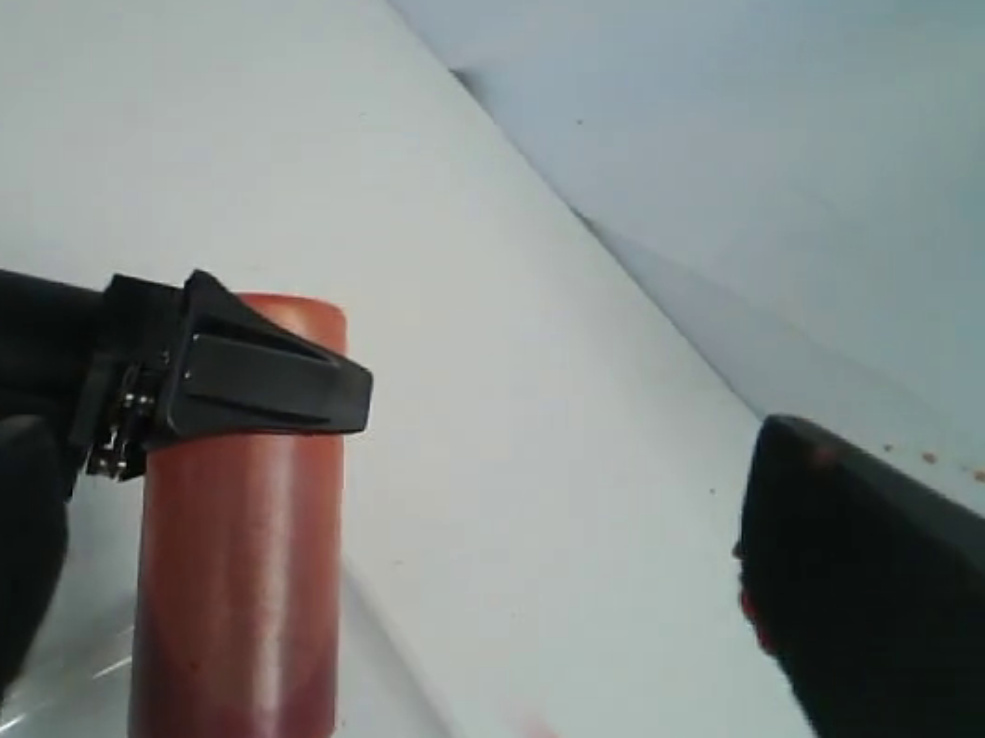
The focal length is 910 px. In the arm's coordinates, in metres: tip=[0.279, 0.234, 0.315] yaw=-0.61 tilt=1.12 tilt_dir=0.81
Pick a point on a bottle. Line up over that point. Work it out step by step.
Bottle: pixel (238, 571)
Spot straight below the gripper: below the image
Error right in the image ≈ 0.007 m
Error up in the image ≈ 0.072 m
Image right, in the arm's axes = (cos(yaw), sin(yaw)) = (cos(-0.61), sin(-0.61)) = (0.820, -0.573)
Image up, in the arm's axes = (-sin(yaw), cos(yaw)) = (0.573, 0.820)
Move = error right × image right + error up × image up = 0.007 × (0.820, -0.573) + 0.072 × (0.573, 0.820) = (0.047, 0.055) m
Target = tip + move = (0.279, 0.234) + (0.047, 0.055) = (0.326, 0.289) m
Length of the move = √(0.047² + 0.055²) = 0.072 m
Lined up to begin with (within 0.02 m)? 0.072 ≥ 0.02, so no
